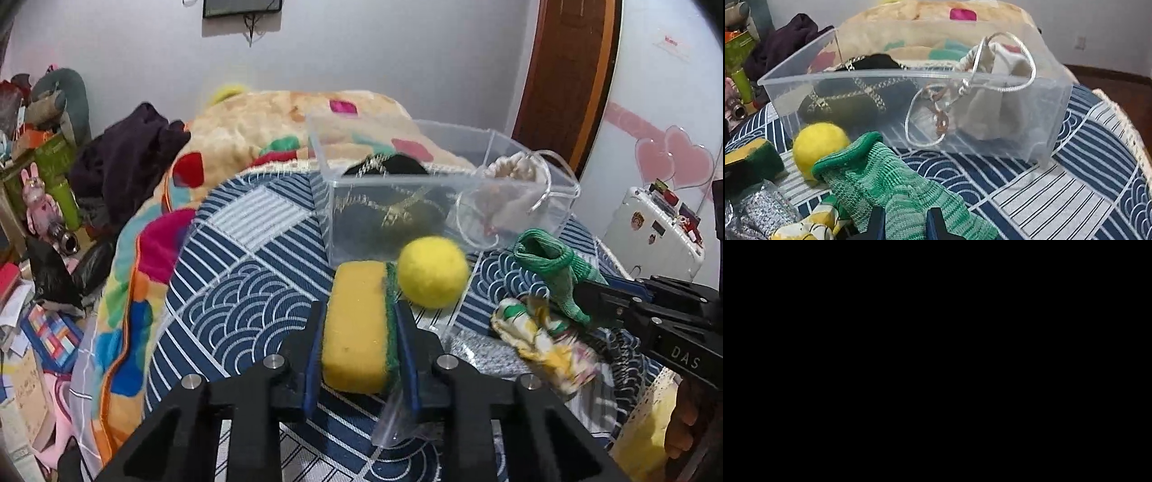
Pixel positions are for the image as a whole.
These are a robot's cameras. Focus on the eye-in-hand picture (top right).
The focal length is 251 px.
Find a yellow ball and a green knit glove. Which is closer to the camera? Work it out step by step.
Yellow ball: pixel (820, 146), depth: about 17.8 cm
Green knit glove: pixel (899, 199), depth: about 12.1 cm
Compare the depths: 12.1 < 17.8
Closer to the camera: green knit glove
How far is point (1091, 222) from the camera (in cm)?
13.3
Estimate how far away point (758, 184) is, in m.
0.17
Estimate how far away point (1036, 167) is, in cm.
17.8
